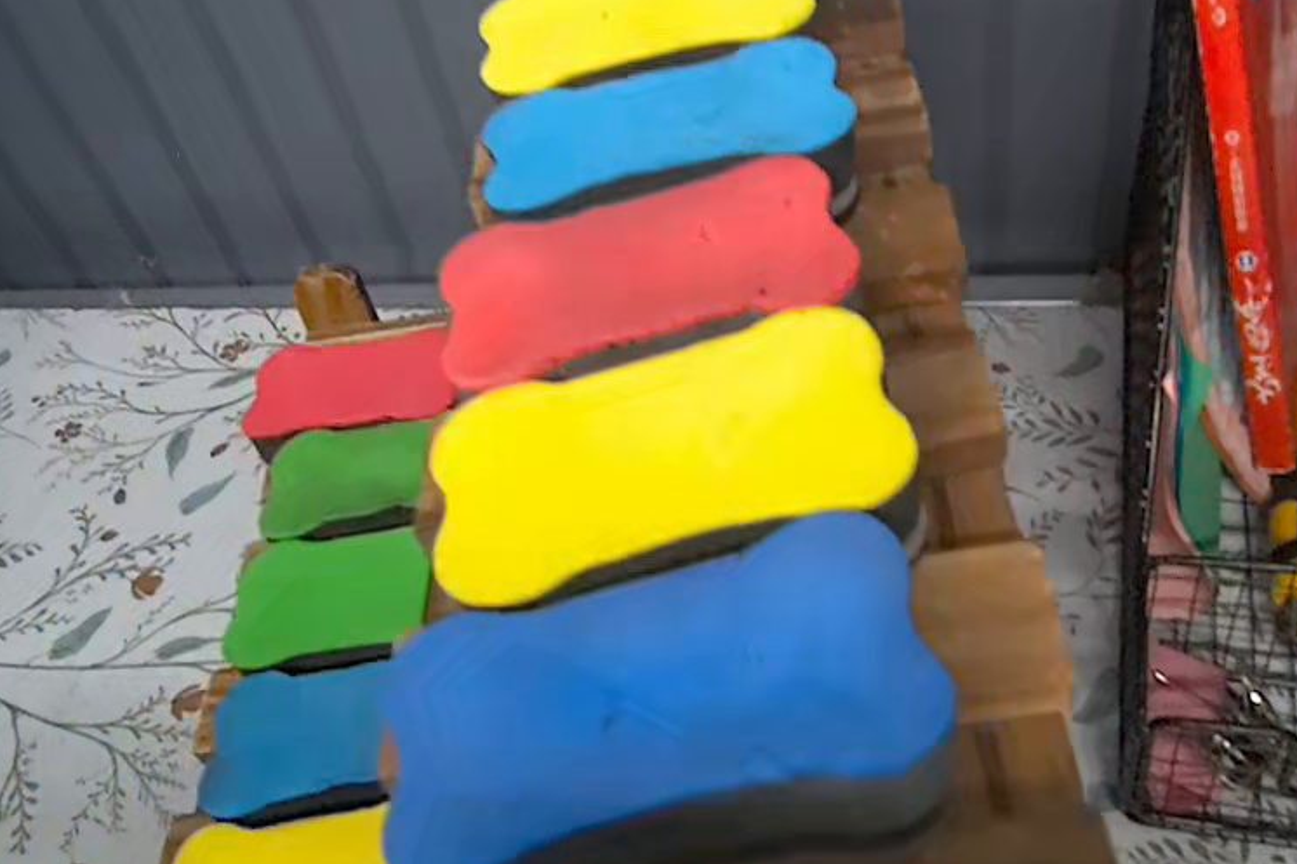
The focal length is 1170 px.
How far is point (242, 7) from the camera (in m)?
0.57
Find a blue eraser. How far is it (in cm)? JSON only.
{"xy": [291, 762], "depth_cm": 29.5}
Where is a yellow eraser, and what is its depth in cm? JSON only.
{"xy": [579, 30], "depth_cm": 25.5}
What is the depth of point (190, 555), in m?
0.57
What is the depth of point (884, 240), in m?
0.23
